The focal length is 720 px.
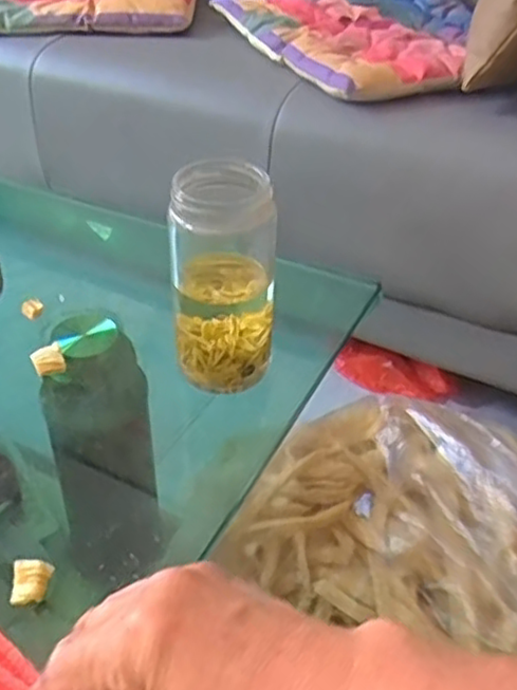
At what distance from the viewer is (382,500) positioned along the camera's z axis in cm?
88.4

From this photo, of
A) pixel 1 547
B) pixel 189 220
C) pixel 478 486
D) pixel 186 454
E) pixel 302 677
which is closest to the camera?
pixel 302 677

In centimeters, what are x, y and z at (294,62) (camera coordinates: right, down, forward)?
(4.7, -37.0, 92.5)

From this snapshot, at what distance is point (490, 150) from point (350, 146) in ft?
0.53

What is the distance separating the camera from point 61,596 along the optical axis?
0.69 metres

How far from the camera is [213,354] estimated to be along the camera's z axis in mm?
486

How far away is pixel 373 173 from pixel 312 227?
0.12 metres

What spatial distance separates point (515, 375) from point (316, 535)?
0.36 m

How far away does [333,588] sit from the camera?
79.2cm

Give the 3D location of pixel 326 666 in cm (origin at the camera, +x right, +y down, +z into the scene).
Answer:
(2.5, 12.2, 28.0)

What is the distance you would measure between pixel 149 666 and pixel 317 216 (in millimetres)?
735

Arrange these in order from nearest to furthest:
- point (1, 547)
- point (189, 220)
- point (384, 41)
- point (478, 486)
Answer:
point (189, 220), point (1, 547), point (478, 486), point (384, 41)

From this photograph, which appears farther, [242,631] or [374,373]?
[374,373]

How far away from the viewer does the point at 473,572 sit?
0.79 meters

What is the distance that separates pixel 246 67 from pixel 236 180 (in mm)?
589

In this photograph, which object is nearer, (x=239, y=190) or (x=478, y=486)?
(x=239, y=190)

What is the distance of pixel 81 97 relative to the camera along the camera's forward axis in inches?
38.15

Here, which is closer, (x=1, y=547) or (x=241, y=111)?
(x=1, y=547)

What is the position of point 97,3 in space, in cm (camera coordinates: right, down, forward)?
(-24.4, -51.8, 105.4)

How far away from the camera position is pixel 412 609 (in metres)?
0.79

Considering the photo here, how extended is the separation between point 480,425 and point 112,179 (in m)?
0.62

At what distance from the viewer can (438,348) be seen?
40.31 inches

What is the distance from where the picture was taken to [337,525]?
2.847 ft
